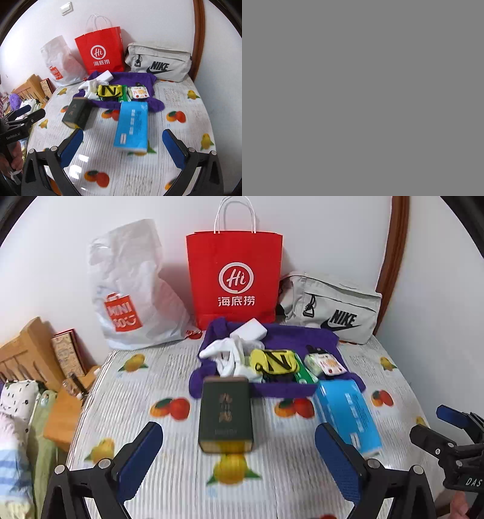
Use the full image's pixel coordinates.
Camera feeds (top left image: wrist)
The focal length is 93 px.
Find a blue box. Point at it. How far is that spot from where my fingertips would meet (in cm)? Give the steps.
Where the fingertips would meet: at (123, 128), depth ≈ 12.9 cm
Blue box: at (131, 125), depth ≈ 24.9 cm
Forward = object depth - fingertip depth = 24.9 - 12.9 = 12.0 cm
Right of the fingertips ≈ 2.3 cm
Down from the fingertips ≈ 2.6 cm
Total distance = √(forward² + right² + down²) = √(12.0² + 2.3² + 2.6²) = 12.5 cm
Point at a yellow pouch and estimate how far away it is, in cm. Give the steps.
Location: (109, 90)
Edges: (97, 91), (122, 90)
Size in the image = √((122 - 97)² + (91 - 90)²) = 25 px
Real size ≈ 10.5 cm
Depth = focal length · real size / size in the image = 93 · 10.5 / 25 = 39.1 cm
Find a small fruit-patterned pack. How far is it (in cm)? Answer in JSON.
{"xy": [140, 92], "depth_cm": 36.3}
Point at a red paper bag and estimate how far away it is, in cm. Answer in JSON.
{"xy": [101, 51], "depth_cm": 41.9}
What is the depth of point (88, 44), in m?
0.390
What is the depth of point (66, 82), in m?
0.492
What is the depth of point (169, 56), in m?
0.369
